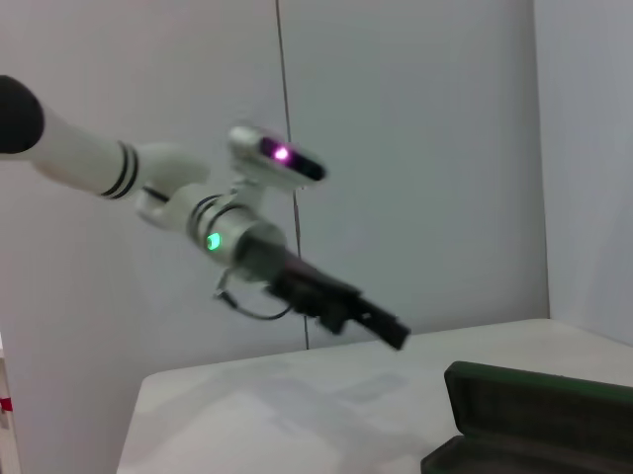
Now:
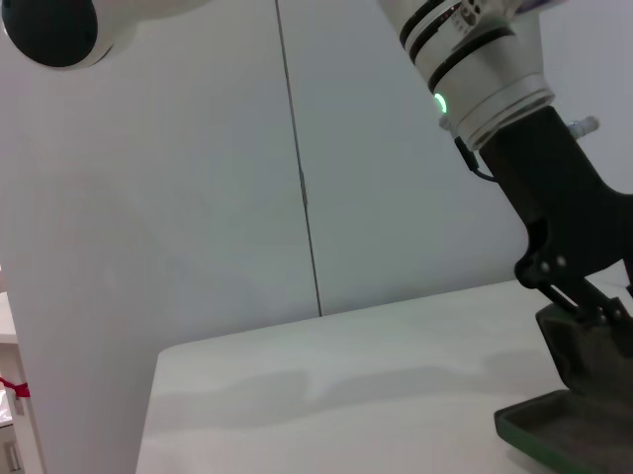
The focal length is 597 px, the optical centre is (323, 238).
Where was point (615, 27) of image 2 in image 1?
[611, 84]
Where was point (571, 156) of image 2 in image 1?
moved
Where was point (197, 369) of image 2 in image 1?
[178, 398]
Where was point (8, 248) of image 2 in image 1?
[1, 265]
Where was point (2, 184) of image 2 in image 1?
out of view
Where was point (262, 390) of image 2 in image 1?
[240, 425]
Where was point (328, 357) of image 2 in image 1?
[309, 395]
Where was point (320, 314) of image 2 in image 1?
[307, 347]
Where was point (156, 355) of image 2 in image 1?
[140, 379]
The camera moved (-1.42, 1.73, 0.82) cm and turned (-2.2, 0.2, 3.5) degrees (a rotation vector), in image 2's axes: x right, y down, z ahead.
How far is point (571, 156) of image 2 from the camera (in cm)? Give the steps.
In image 1: it moved, so can't triangulate
Estimated depth ≈ 39.5 cm
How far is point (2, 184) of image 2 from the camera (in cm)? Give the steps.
In image 1: out of view, so can't triangulate
Estimated depth ≈ 72.8 cm
